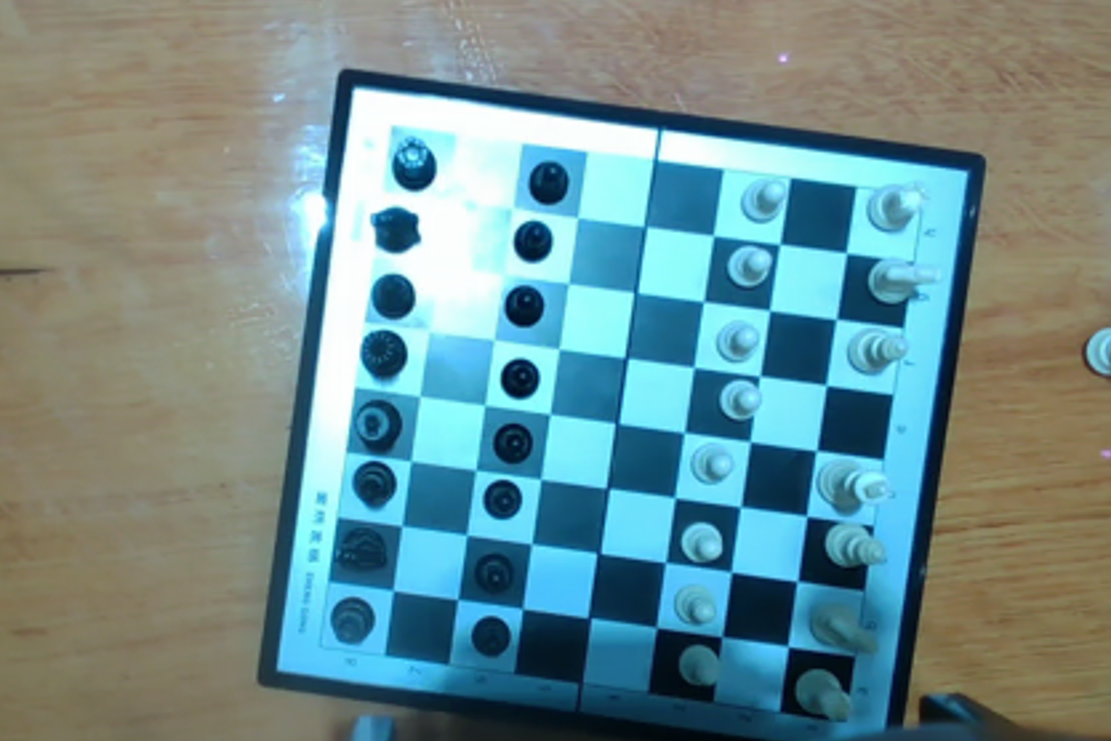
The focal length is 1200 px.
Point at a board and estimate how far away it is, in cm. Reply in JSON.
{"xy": [558, 635], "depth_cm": 41.1}
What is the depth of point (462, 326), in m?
0.409
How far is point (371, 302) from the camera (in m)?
0.409
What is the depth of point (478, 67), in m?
0.422
